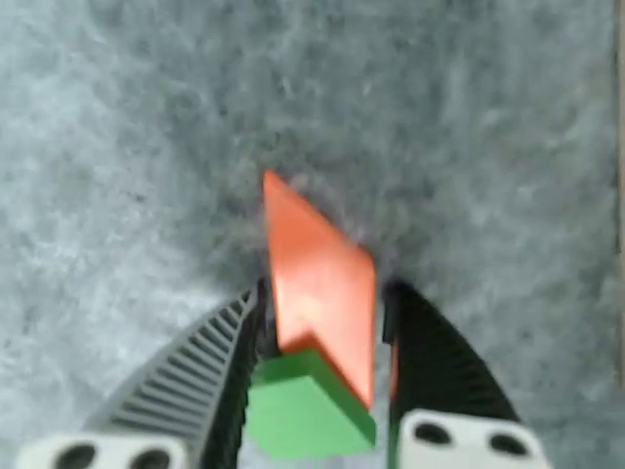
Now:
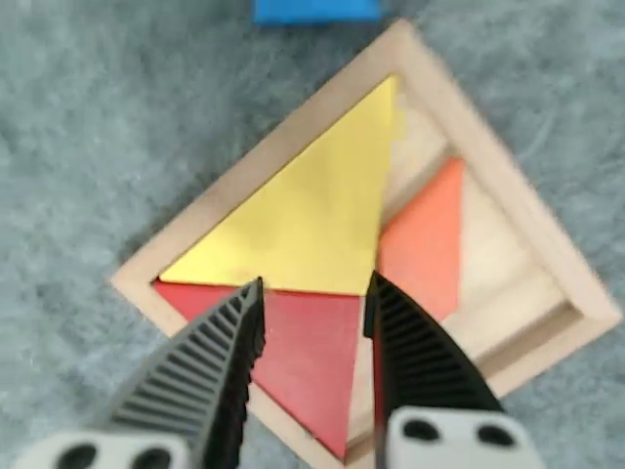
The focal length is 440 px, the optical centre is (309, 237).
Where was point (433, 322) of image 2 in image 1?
on the gripper
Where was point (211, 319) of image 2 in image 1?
on the gripper
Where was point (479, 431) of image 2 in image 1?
on the gripper
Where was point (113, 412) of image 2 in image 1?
on the gripper
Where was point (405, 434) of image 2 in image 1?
on the gripper
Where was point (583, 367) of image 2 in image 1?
out of view
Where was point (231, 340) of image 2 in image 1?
on the gripper
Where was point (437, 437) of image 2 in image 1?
on the gripper
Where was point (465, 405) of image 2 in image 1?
on the gripper
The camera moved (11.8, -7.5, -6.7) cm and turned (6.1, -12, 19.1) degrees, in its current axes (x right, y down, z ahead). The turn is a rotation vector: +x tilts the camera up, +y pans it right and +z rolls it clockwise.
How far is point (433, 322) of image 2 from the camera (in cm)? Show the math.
In image 1: it moves with the camera, so can't triangulate
Estimated depth: about 10.7 cm
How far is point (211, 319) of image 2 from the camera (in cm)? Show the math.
In image 1: it moves with the camera, so can't triangulate
Estimated depth: about 10.8 cm
